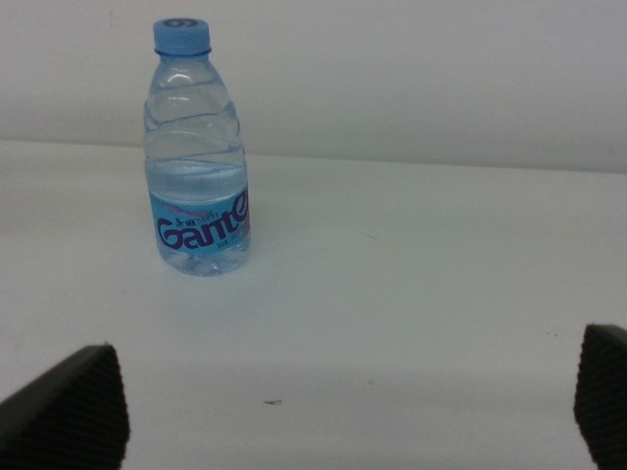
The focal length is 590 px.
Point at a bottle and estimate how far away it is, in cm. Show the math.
Pixel: (195, 161)
Endpoints: (144, 150), (240, 143)
Size in the image = sqrt((240 - 144)^2 + (150 - 143)^2) = 96 px
True size: about 6.1 cm
Distance = focal length * true size / size in the image = 590 * 6.1 / 96 = 37.5 cm
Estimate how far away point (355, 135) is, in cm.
63.9
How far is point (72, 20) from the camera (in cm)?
57.7
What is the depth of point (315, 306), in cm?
39.4
